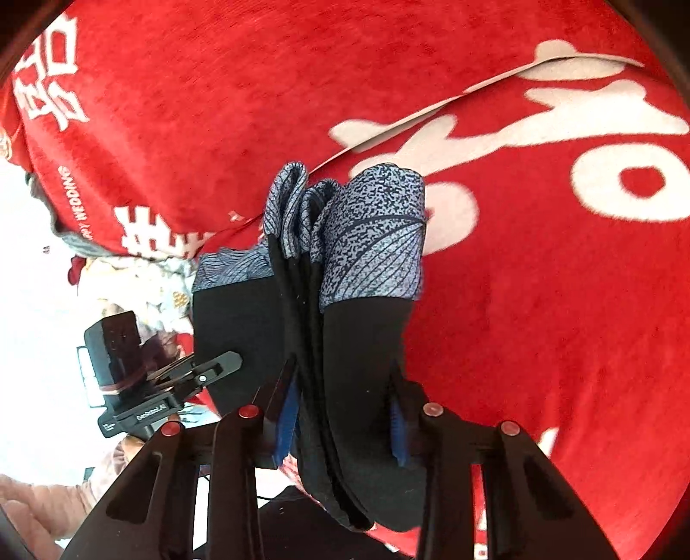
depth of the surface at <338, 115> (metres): 0.191
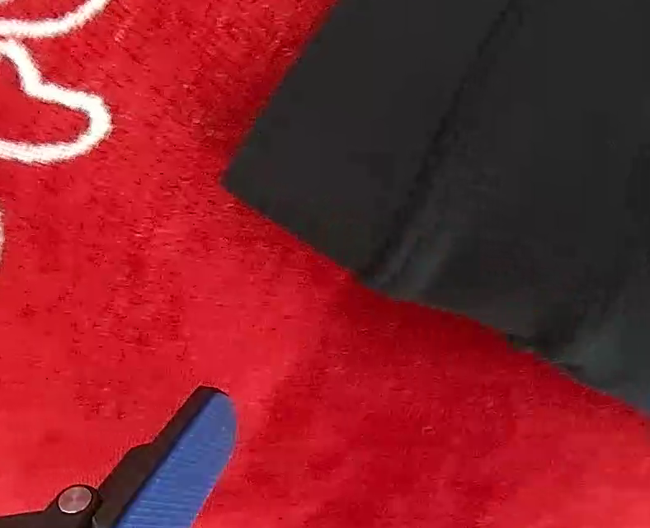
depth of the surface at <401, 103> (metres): 0.128
